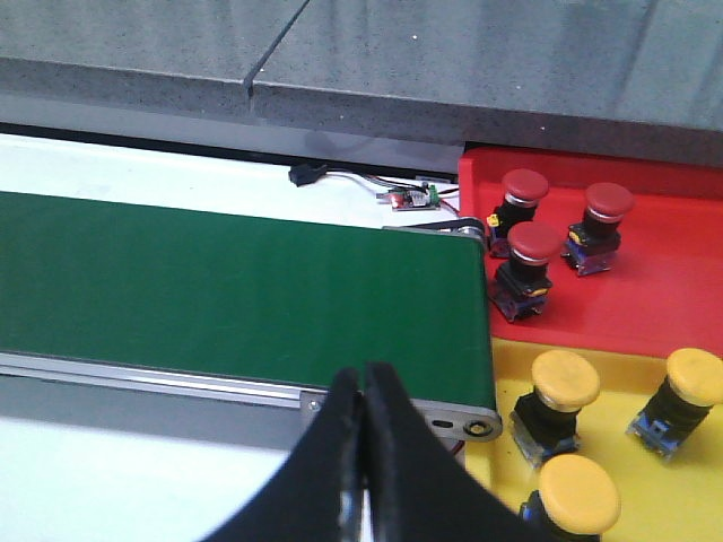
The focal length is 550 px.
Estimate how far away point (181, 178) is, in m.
0.59
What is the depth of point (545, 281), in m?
0.42
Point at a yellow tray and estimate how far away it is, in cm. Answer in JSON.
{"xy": [671, 499], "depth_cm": 34.2}
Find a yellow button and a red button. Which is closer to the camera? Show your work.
Yellow button: pixel (578, 494), depth ~ 26.3 cm
Red button: pixel (525, 185), depth ~ 45.1 cm
Comparison: 26.3 < 45.1
Answer: yellow button
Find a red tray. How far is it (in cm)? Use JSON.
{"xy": [653, 305], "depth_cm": 45.8}
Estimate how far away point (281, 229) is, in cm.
41.6
